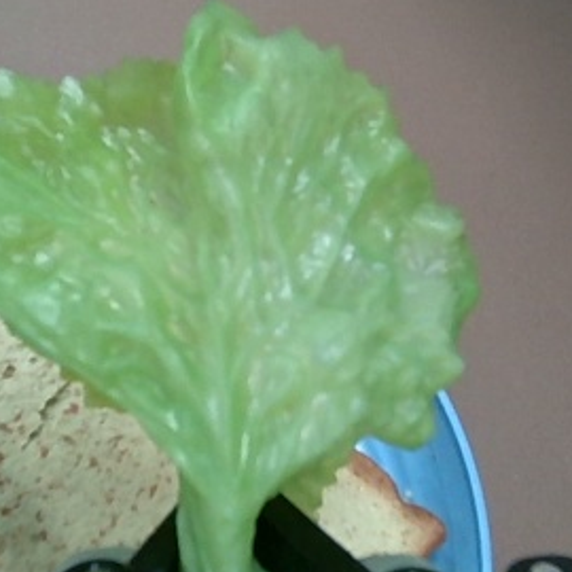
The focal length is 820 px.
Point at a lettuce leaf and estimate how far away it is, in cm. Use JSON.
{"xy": [198, 314], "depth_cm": 12.7}
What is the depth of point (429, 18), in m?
0.372
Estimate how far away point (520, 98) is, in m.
0.363
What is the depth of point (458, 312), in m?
0.144
